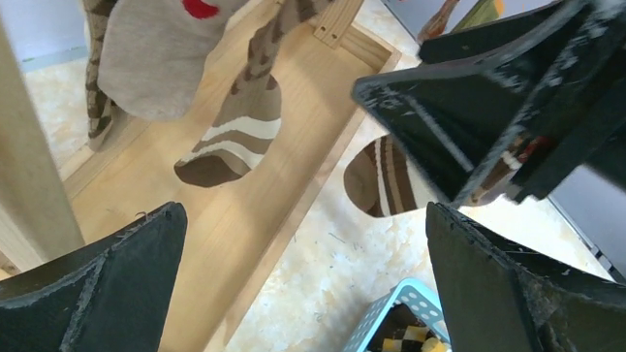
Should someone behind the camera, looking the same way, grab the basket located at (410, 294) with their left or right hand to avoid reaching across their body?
Right.

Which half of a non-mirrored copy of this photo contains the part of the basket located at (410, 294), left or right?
Right.

